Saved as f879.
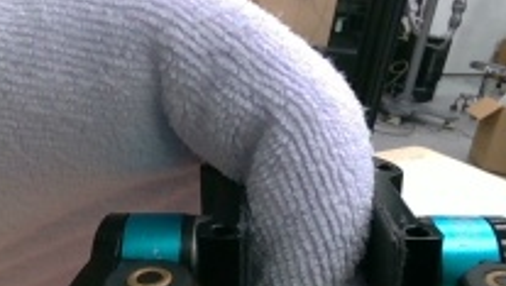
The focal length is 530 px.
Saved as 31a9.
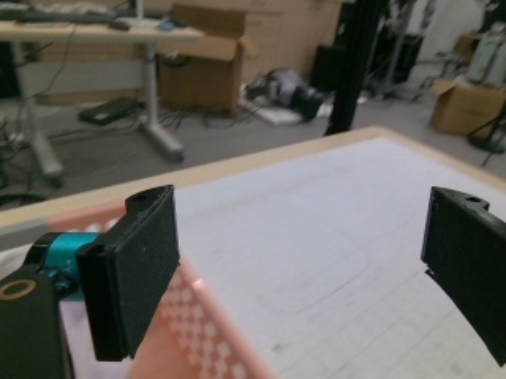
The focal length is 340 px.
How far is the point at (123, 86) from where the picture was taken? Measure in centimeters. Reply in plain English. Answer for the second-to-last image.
It's roughly 8.8 cm from the lens.

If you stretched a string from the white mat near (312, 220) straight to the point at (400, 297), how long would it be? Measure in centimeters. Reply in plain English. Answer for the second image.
Estimated: 13.6 cm.

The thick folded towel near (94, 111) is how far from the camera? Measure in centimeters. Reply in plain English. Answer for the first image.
Roughly 8.8 cm from the viewpoint.

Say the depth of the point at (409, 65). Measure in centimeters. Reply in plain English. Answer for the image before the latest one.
Roughly 404.3 cm from the viewpoint.

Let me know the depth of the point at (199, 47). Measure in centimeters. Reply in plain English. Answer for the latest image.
211.5 cm or so.

